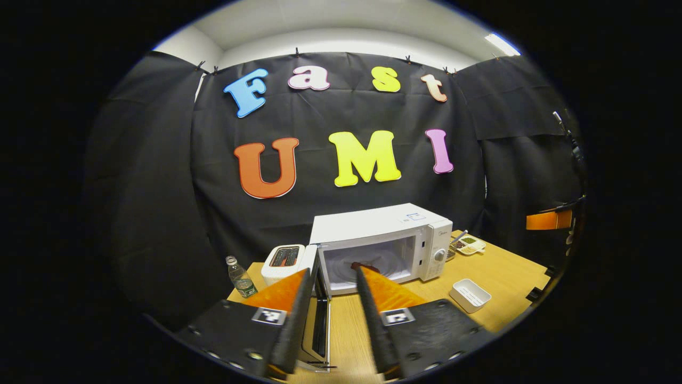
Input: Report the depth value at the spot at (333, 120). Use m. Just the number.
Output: 0.722
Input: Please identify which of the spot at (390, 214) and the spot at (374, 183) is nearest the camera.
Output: spot at (390, 214)
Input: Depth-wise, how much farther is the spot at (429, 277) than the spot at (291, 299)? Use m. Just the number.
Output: 0.323
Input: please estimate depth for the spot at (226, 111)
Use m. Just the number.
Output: 0.597
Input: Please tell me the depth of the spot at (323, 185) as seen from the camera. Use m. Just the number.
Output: 0.732
